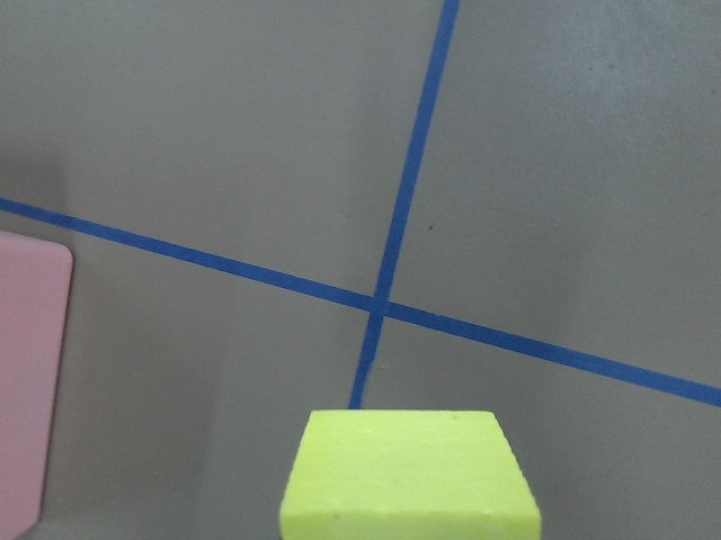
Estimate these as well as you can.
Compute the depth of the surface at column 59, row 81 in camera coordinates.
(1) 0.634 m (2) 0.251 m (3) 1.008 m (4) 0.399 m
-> (4)
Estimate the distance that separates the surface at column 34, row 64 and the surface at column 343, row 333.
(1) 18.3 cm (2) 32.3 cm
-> (2)
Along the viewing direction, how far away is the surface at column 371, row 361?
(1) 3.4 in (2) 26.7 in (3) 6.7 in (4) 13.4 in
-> (4)
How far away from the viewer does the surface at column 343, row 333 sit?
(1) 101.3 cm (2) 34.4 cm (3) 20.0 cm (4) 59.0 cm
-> (2)
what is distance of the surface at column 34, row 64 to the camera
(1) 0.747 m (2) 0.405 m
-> (2)
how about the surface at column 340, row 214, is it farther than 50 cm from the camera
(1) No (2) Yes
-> (1)
